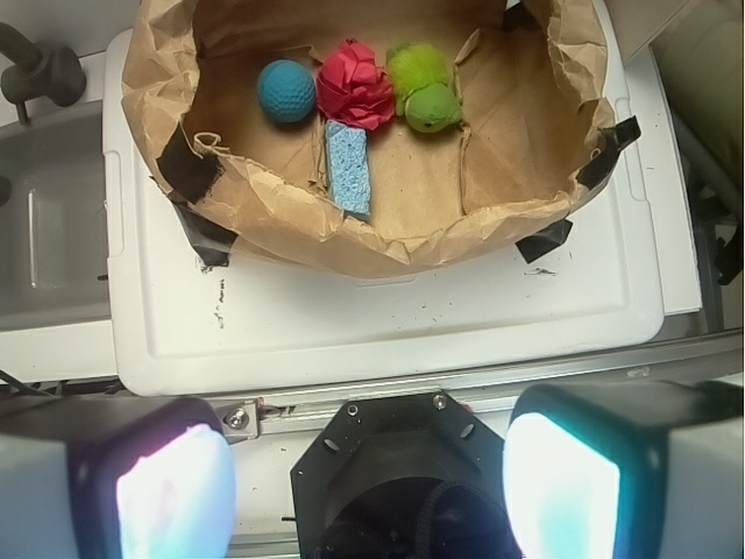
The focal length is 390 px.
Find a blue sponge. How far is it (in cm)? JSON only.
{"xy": [347, 165], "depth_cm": 26.8}
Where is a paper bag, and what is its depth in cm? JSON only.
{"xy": [349, 240], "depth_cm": 15.9}
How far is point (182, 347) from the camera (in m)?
0.286
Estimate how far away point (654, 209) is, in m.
0.286
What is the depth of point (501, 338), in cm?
28.0
